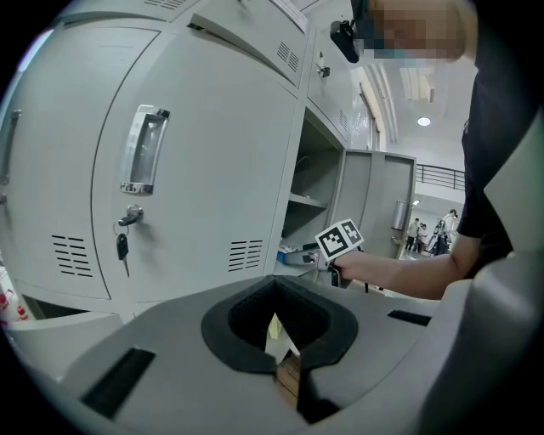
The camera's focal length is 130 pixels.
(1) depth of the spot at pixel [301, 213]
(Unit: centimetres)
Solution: 61.2 cm
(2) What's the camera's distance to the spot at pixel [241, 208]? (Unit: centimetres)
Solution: 21.0 cm
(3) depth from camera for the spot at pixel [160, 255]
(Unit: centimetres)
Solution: 14.0 cm
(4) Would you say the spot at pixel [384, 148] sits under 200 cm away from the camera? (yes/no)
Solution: no
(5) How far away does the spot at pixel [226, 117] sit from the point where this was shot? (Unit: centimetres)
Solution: 15.6 cm
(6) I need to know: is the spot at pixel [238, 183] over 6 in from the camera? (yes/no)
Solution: yes
